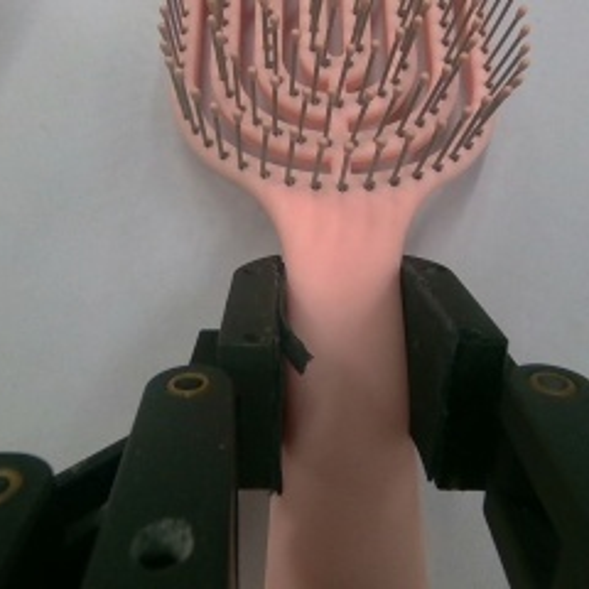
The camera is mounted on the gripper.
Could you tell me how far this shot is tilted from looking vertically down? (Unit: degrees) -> 10
